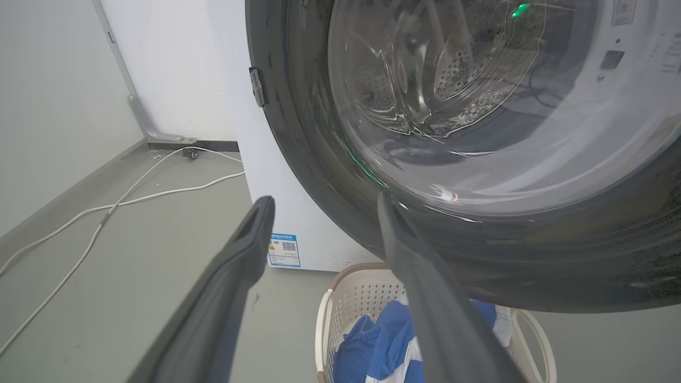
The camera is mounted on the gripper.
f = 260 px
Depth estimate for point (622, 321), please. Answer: 506 mm or so.
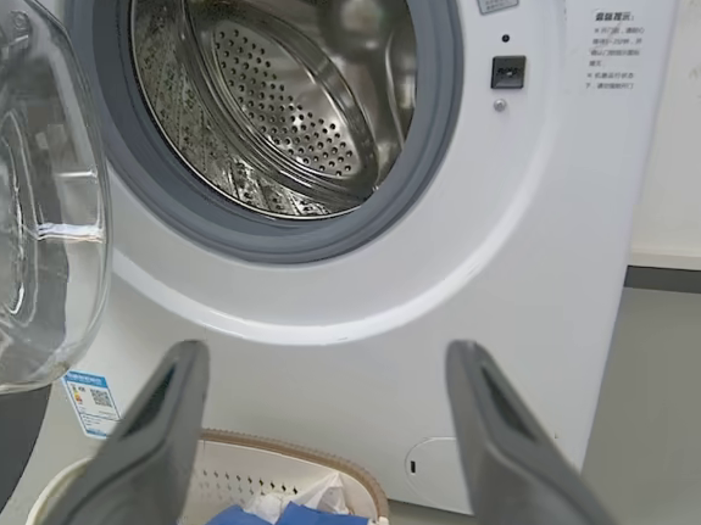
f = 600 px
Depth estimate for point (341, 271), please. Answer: 555 mm or so.
